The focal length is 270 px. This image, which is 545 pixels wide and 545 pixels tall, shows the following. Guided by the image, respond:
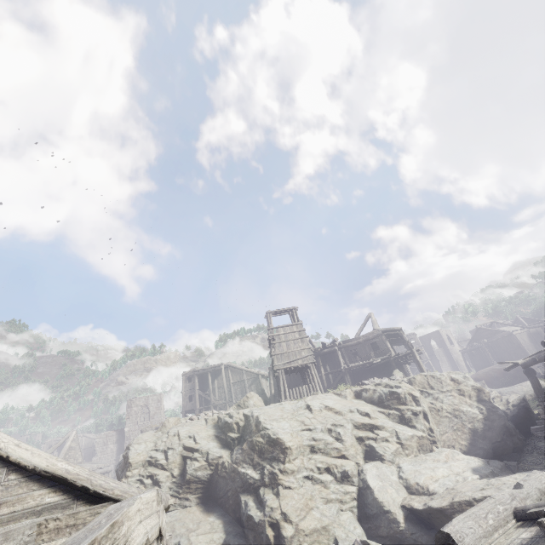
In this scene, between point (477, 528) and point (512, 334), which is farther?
point (512, 334)

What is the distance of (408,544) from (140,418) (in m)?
55.5

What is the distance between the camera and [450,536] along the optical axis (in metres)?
5.26

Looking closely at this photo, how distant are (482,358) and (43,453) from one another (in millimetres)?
66836

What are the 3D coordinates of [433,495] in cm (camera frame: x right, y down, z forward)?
(633, 878, 1074)

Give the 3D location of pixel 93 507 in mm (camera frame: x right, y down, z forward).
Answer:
(-3862, 5055, 5871)

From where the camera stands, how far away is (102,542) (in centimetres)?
330

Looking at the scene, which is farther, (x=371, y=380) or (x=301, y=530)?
(x=371, y=380)

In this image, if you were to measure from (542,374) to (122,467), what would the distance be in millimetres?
53603

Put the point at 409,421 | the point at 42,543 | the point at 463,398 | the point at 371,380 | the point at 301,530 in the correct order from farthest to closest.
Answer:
1. the point at 371,380
2. the point at 463,398
3. the point at 409,421
4. the point at 301,530
5. the point at 42,543

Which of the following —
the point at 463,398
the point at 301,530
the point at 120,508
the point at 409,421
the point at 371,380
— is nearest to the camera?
the point at 120,508

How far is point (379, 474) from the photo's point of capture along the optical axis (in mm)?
12531

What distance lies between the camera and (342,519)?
11328 millimetres

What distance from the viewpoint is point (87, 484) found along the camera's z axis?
6.03m

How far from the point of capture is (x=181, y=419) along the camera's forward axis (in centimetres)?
1936

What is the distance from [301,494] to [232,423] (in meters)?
5.06

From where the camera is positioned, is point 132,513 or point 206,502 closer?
point 132,513

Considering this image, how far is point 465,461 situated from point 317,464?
26.8 ft

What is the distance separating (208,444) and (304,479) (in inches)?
219

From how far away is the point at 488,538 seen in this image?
5.49 metres

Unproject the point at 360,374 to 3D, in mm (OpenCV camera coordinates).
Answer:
(9546, 11022, 29516)

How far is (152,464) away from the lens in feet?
48.0

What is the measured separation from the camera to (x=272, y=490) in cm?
1198
